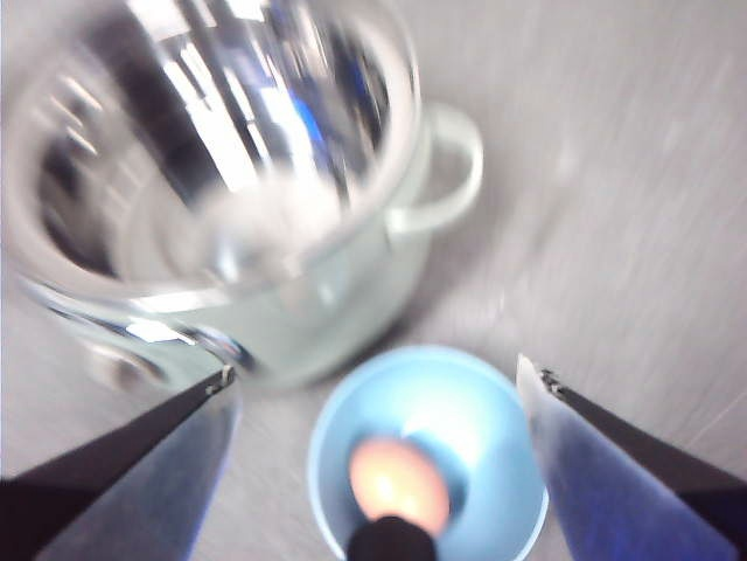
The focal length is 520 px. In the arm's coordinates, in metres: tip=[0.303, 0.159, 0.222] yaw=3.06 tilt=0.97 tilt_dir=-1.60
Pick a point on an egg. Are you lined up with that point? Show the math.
Egg: at (395, 479)
Where the gripper would land, going straight down: (398, 511)
Gap right in the picture: about -0.002 m
Gap up in the picture: about 0.016 m
Picture right, in the arm's axes = (cos(yaw), sin(yaw)) = (cos(3.06), sin(3.06)) = (-0.997, 0.082)
Picture up, in the arm's axes = (-sin(yaw), cos(yaw)) = (-0.082, -0.997)
Move = gap right * picture right + gap up * picture up = -0.002 * (-0.997, 0.082) + 0.016 * (-0.082, -0.997) = (0.001, -0.016) m
New position = tip + move = (0.303, 0.159) + (0.001, -0.016) = (0.304, 0.143) m
Distance to move = sqrt(0.001^2 + (-0.016)^2) = 0.016 m
Lined up (within 0.02 m)? 0.016 < 0.02, so yes
